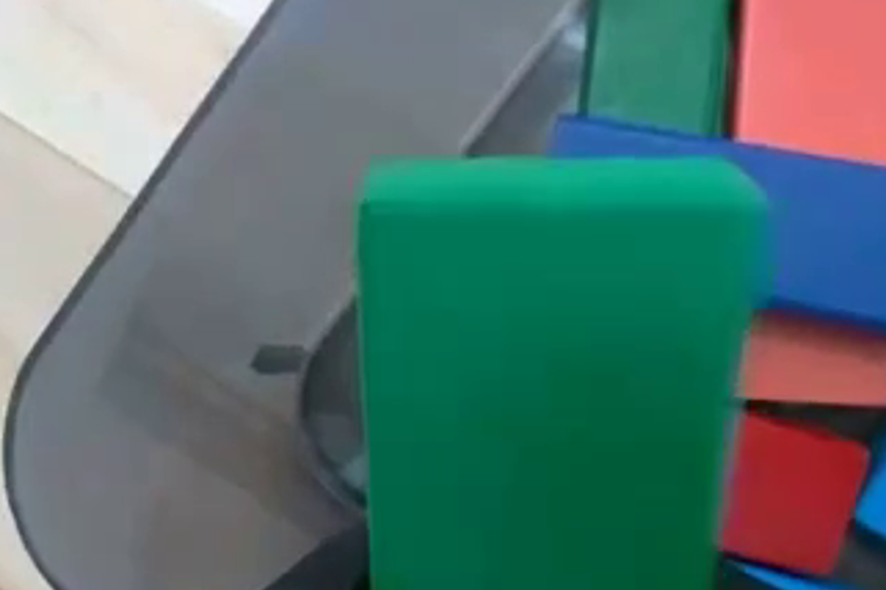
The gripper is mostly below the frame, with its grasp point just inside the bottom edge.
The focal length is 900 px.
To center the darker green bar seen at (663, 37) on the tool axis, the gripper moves 3.1 cm to the right and 6.3 cm up.
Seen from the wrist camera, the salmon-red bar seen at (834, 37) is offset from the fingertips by 5.8 cm to the right.
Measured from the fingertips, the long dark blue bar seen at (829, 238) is 7.7 cm away.
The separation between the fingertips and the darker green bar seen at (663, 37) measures 10.1 cm.
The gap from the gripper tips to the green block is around 3.3 cm.
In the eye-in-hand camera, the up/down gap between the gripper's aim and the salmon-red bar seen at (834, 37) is 6.3 cm up.
